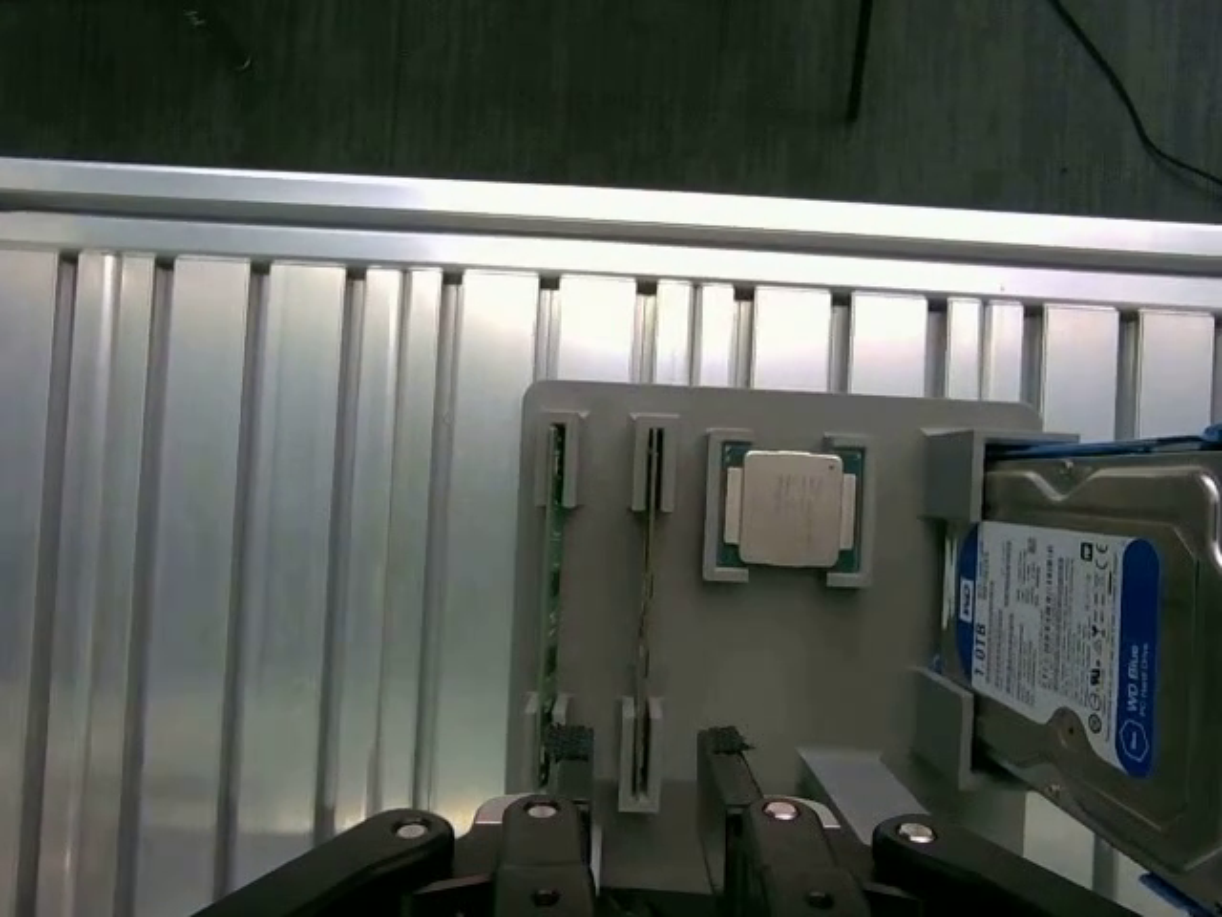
Prompt: how wide the square metal-capped processor at (x=791, y=488) is? I need it in cm.
Response: 3.8 centimeters

Prompt: Order the hard drive and the square metal-capped processor at (x=791, y=488) by distance to the camera: which is closest?
Response: the hard drive

